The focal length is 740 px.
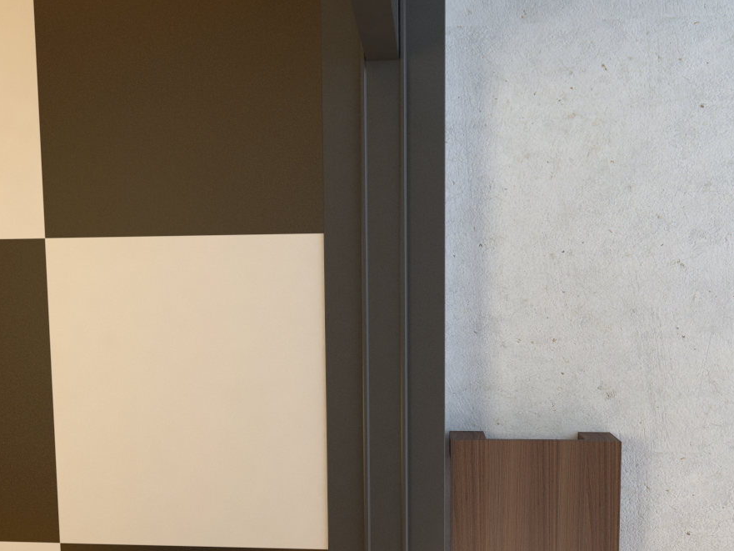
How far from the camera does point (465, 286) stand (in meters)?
1.62

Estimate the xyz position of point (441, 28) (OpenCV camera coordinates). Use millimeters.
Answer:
(144, -477, 1495)

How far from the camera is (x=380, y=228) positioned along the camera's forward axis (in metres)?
1.49

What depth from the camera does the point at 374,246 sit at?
149 centimetres

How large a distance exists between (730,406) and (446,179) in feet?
2.57

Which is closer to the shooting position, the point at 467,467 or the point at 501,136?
the point at 467,467

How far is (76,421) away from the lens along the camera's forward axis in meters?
1.55

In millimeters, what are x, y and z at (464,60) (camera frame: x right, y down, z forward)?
(207, -454, 1628)

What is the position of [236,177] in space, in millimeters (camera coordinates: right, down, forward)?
(-268, -199, 1531)

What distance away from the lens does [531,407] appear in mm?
1606

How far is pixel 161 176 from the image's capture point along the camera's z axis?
1544mm

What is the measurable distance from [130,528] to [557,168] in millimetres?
1203

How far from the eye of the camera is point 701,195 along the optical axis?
1.59 meters

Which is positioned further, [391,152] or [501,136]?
[501,136]

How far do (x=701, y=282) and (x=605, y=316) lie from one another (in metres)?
0.21

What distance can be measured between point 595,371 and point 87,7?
131 cm

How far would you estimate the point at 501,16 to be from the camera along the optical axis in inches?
63.9

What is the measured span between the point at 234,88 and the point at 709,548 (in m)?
1.41

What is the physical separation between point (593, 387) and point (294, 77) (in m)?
0.91

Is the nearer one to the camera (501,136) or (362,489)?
(362,489)

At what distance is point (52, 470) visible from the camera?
1556 millimetres
